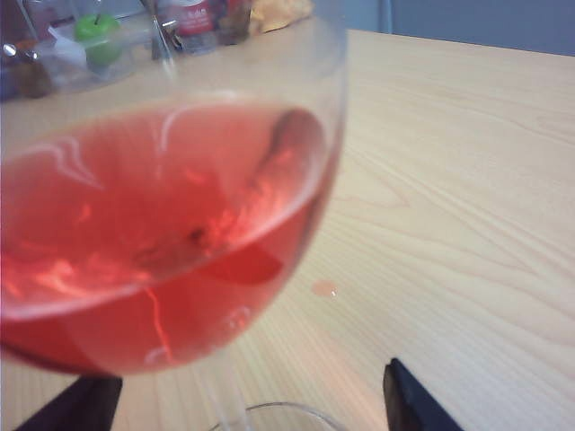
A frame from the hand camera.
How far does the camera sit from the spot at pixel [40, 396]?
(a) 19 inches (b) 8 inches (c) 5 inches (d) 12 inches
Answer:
b
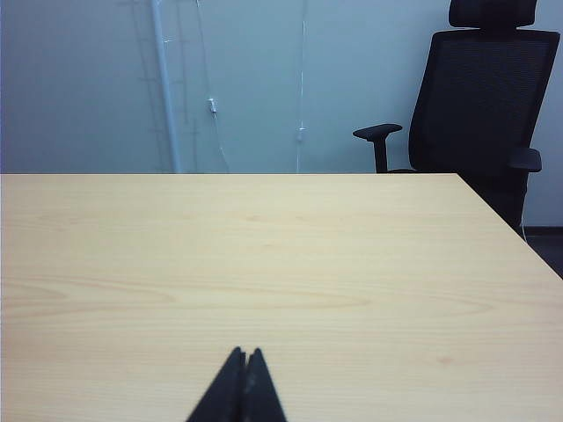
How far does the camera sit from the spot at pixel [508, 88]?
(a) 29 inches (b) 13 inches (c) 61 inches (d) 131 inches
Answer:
c
